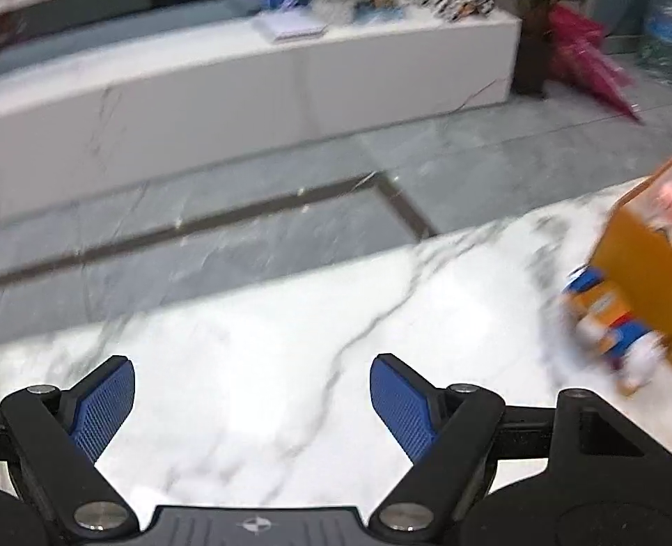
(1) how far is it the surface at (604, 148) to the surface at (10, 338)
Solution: 1750mm.
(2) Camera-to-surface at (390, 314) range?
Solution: 512mm.
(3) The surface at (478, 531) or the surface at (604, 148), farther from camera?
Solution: The surface at (604, 148).
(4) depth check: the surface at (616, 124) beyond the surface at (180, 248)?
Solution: Yes.
